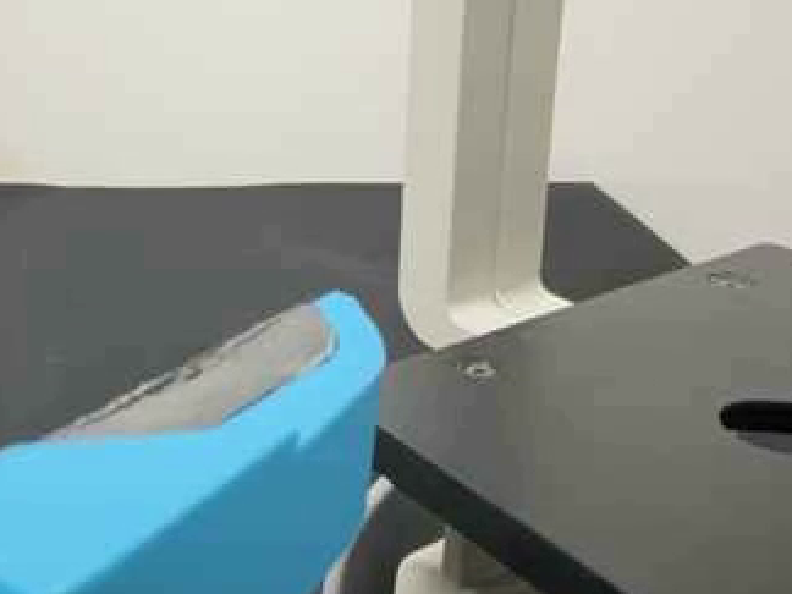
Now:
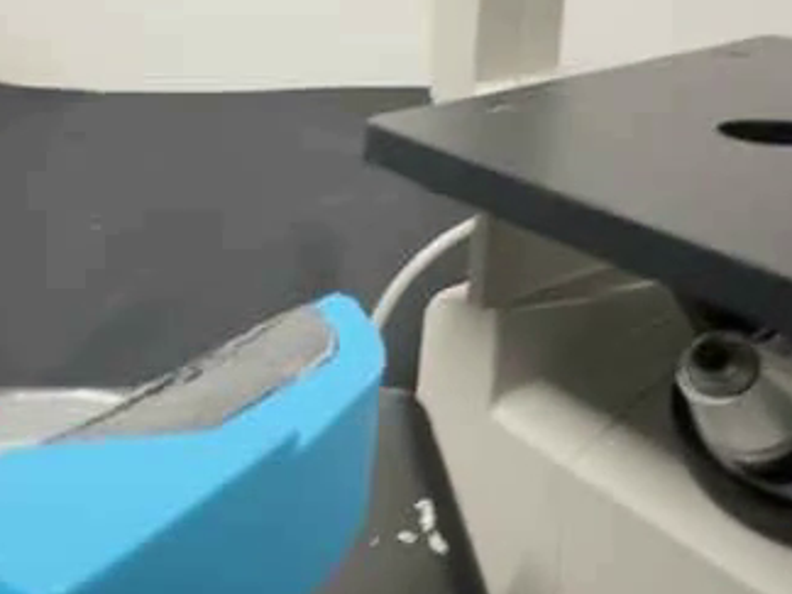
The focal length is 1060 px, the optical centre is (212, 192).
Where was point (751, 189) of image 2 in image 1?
[767, 547]
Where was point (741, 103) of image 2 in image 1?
[741, 367]
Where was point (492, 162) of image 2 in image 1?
[474, 484]
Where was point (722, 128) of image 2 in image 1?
[724, 416]
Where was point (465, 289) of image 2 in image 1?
[439, 556]
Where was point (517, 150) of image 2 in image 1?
[500, 456]
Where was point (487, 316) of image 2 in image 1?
out of view
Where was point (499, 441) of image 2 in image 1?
out of view
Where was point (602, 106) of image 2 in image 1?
[590, 370]
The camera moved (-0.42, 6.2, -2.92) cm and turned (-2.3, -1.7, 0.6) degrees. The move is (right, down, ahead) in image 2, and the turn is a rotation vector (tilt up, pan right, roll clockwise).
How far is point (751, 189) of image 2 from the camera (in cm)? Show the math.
Match in image 1: (767, 547)
Lens distortion: too large to triangulate
Estimated depth ~ 24.4 cm
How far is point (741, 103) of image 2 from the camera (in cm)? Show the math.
Match in image 1: (741, 367)
Lens distortion: small
With the camera's turn undone = (741, 367) rotated by (2.3, 1.7, -0.6) degrees = (779, 320)
Parallax in y = 320 - 103 = 217 px
Pixels from centre = 320 - 192 = 128 px
Depth = (focal length * move down - pixels from centre * move ahead) / parallax = (1060 * 6.2 - 128 * (-2.92)) / 217 = (6572 - (-373.76)) / 217 = 6945.76 / 217 = 32.0 cm
